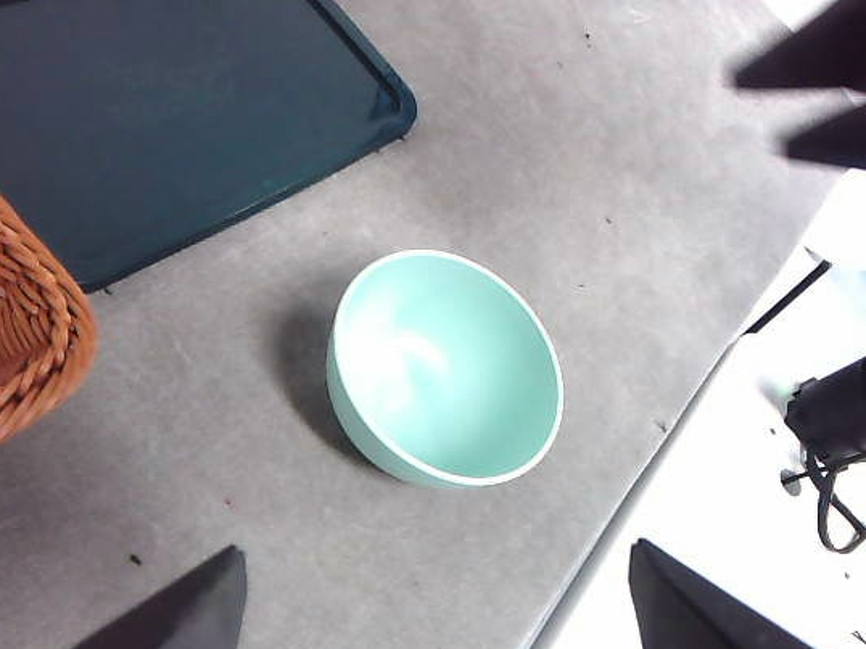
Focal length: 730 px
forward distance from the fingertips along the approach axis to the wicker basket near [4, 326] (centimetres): 15.2
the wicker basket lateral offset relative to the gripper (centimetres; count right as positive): -15.9
